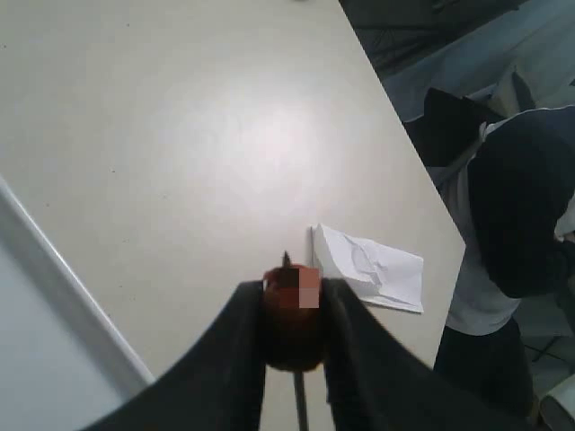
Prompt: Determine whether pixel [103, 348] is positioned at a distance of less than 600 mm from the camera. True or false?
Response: True.

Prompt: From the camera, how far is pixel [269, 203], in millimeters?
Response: The estimated depth of pixel [269, 203] from the camera is 439 mm.

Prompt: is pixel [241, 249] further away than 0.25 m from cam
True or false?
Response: True.

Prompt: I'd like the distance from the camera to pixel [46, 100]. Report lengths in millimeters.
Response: From the viewpoint of this photo, pixel [46, 100] is 301 mm away.

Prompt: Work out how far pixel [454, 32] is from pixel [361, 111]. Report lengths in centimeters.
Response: The Euclidean distance from pixel [454, 32] to pixel [361, 111] measures 157.9 cm.

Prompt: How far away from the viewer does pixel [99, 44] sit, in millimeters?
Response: Along the camera's viewing axis, pixel [99, 44] is 345 mm out.

